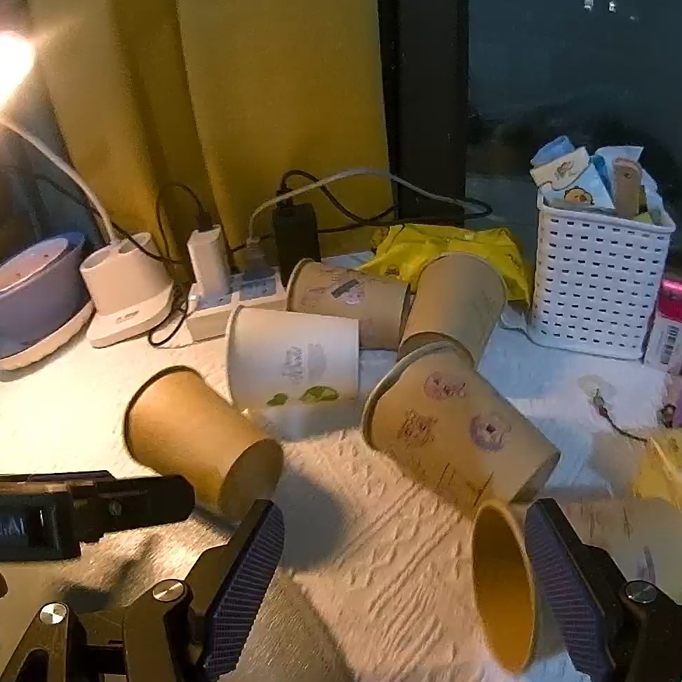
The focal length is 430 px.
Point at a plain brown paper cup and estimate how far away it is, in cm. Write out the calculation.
Pixel: (462, 293)
Edge pixels: (415, 299), (496, 322)
Apparent size = √((496 − 415)² + (322 − 299)²) = 84 px
Real size ≈ 6.0 cm
Distance = focal length × real size ÷ apparent size = 430 × 6.0 ÷ 84 = 30.7 cm
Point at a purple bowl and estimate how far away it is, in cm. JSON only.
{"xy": [45, 297], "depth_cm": 32.9}
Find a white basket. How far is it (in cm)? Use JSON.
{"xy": [598, 271], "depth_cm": 28.2}
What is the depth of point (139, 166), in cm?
32.1
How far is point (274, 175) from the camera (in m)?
0.351
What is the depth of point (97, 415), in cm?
29.3
